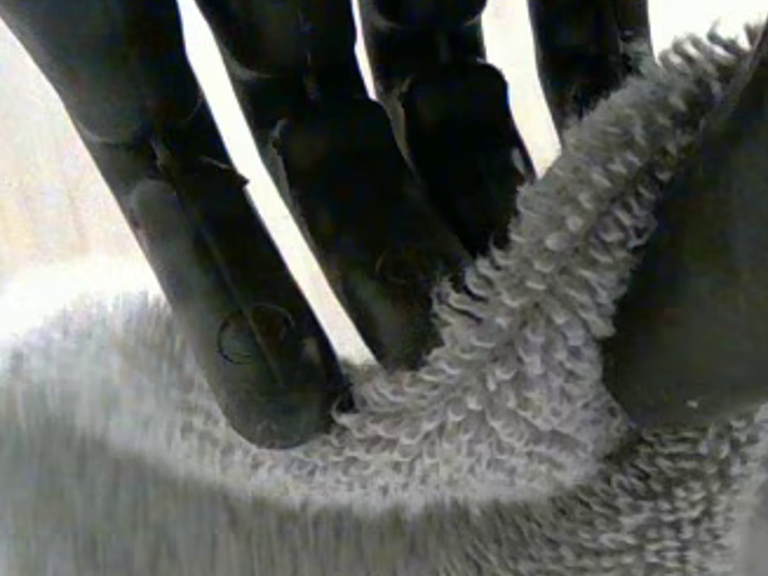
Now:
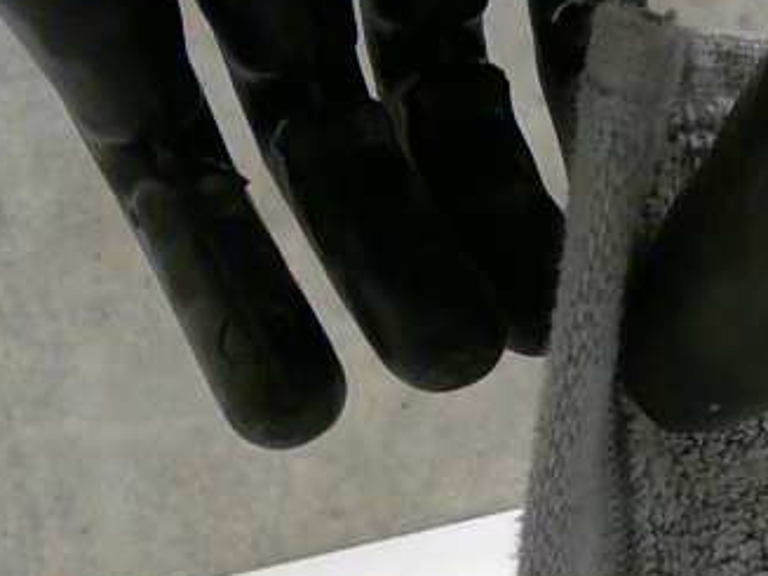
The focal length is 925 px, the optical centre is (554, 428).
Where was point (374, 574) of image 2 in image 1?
out of view
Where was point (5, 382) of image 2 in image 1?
out of view
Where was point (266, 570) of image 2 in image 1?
out of view
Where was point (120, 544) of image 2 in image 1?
out of view
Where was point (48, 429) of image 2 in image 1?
out of view
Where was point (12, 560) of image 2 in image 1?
out of view
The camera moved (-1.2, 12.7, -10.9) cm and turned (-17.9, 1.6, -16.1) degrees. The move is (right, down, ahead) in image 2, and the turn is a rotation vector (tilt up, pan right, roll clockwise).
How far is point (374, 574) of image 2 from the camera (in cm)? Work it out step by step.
Same point in image 1: out of view, so can't triangulate
Estimated depth: about 65.4 cm
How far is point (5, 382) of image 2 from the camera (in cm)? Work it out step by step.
Same point in image 1: out of view, so can't triangulate
Estimated depth: about 61.6 cm
